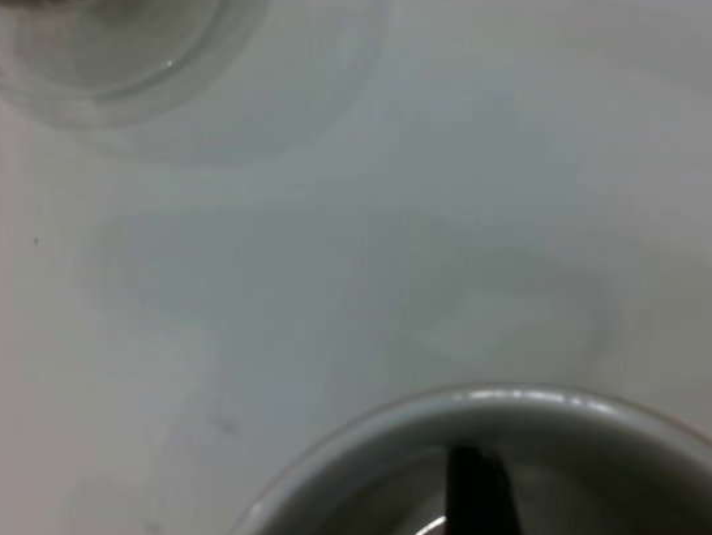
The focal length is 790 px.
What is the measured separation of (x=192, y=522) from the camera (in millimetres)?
179

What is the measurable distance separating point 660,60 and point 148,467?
0.157m

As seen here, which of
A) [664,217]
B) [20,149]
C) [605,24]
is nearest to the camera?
[664,217]

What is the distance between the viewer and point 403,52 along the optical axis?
0.699 ft

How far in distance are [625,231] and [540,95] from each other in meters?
0.042

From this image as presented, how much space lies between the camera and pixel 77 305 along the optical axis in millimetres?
206

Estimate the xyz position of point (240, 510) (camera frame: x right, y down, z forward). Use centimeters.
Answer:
(-2.6, 5.5, 17.7)

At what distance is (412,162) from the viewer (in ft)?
0.658

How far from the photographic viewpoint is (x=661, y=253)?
0.179 m

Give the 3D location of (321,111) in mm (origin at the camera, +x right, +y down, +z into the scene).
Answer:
(-9, -41, 212)

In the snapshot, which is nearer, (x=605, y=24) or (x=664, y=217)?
(x=664, y=217)

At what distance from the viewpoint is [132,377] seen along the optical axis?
195 mm

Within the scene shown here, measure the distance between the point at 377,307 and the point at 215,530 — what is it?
2.47 inches

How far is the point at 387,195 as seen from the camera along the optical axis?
0.199 m

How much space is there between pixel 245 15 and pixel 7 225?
8.9 cm

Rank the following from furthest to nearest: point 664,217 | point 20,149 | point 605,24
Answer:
point 20,149, point 605,24, point 664,217

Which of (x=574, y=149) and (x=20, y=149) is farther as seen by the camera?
(x=20, y=149)

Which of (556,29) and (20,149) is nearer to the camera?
(556,29)

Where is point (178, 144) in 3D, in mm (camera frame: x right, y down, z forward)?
(-49, -34, 218)

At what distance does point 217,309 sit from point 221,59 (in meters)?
0.074

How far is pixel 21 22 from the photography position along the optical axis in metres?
0.243

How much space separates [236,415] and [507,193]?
84 mm

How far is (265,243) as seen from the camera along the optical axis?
0.201 metres
